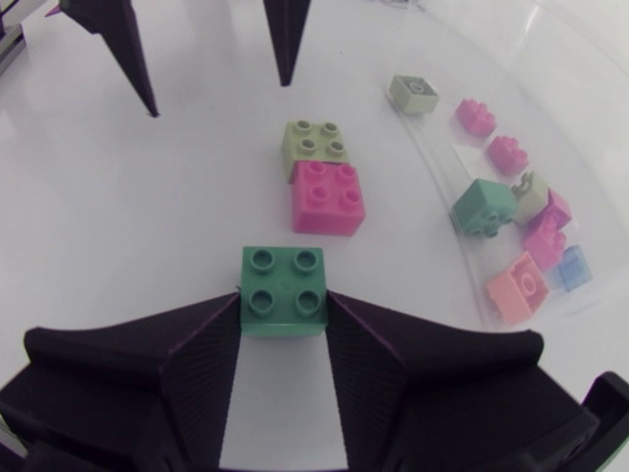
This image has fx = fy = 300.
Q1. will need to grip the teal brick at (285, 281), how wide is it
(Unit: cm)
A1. 3.0 centimetres

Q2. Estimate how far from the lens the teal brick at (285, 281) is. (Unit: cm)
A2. 10.6 centimetres

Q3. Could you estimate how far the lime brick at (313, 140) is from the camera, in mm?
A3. 156 millimetres

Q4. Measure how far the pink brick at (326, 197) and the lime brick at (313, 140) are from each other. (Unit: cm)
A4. 3.8 centimetres

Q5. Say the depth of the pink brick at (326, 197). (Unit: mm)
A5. 135 millimetres

